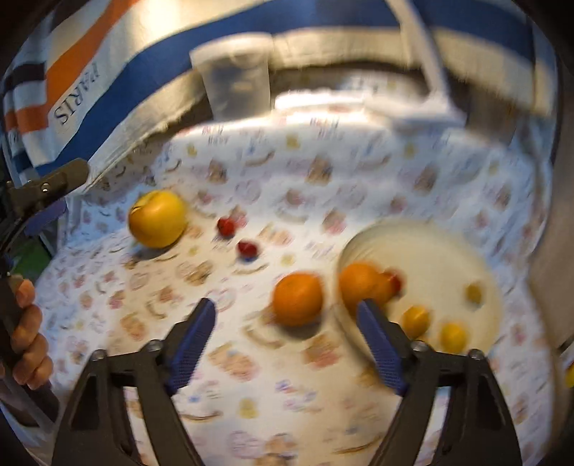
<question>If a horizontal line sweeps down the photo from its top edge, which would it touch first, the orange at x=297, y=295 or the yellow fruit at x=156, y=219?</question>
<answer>the yellow fruit</answer>
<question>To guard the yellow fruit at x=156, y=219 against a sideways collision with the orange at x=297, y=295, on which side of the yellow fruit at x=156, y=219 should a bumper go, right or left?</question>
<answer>right</answer>
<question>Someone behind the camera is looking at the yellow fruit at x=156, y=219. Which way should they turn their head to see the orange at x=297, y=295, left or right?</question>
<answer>right</answer>
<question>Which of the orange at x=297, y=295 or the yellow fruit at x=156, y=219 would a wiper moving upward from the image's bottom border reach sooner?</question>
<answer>the orange</answer>
